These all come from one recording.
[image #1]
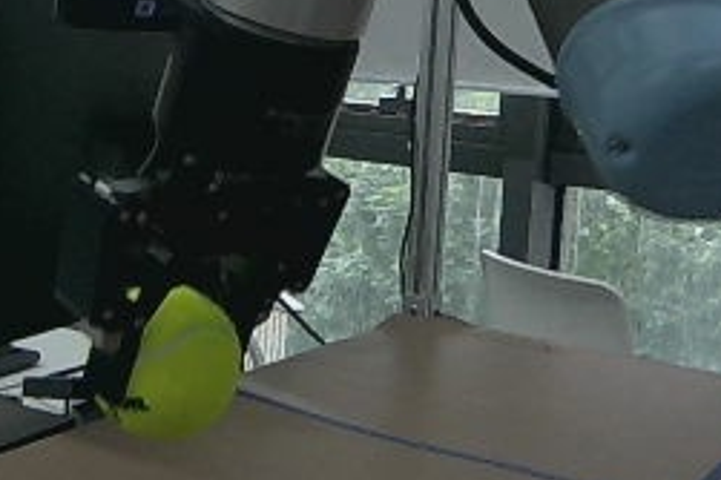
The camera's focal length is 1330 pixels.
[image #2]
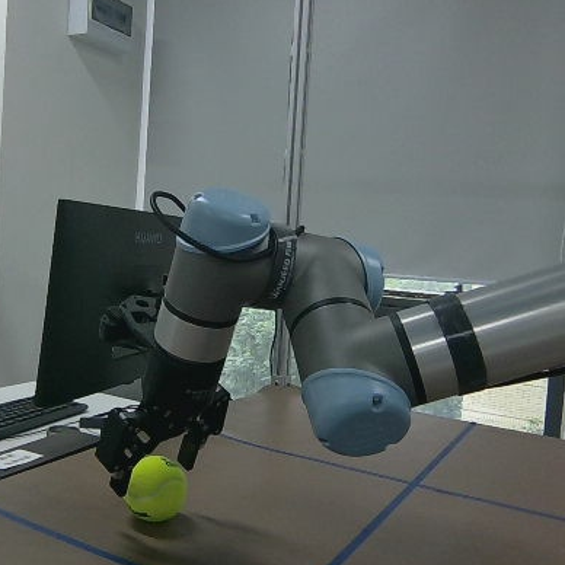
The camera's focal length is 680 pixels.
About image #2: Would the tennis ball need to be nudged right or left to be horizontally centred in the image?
right

